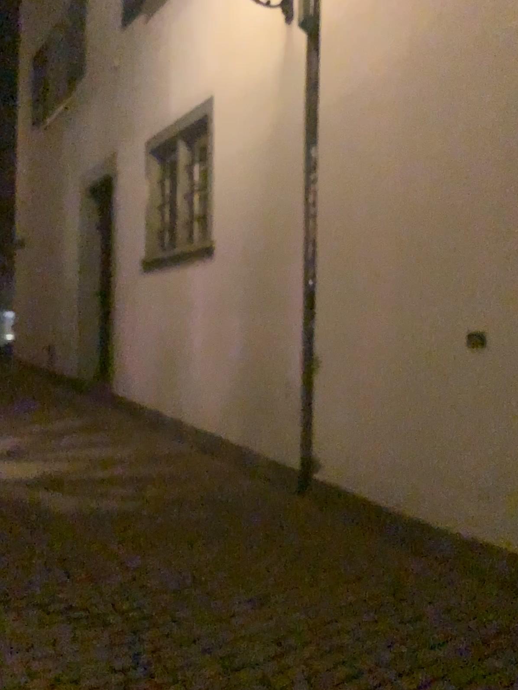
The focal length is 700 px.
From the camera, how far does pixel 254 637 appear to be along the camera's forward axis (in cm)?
303

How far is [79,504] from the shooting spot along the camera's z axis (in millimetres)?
4657

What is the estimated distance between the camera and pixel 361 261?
4391 mm

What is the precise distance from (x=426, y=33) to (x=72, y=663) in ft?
11.9

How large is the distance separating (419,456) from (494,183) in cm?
152

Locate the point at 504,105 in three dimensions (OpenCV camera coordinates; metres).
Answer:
(1.23, -1.20, 3.45)

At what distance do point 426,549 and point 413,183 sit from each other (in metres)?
2.06

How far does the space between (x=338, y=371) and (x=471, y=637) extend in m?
1.93

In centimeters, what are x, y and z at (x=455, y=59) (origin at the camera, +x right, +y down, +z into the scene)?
(106, -154, 372)

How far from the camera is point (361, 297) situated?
173 inches

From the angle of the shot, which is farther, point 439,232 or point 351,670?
point 439,232

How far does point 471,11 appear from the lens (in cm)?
363

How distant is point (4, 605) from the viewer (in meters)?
3.17

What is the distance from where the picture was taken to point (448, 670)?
2803 millimetres

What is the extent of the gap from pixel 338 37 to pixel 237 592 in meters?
3.51

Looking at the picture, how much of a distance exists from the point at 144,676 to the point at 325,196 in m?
3.19

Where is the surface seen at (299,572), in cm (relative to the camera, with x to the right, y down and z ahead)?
(21, 119, 370)

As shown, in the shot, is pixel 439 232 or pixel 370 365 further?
pixel 370 365

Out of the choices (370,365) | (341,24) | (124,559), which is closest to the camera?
(124,559)

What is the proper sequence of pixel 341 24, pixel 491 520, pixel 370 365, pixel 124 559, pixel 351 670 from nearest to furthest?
pixel 351 670 → pixel 491 520 → pixel 124 559 → pixel 370 365 → pixel 341 24

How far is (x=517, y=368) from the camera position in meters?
3.37

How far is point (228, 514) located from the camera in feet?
15.0
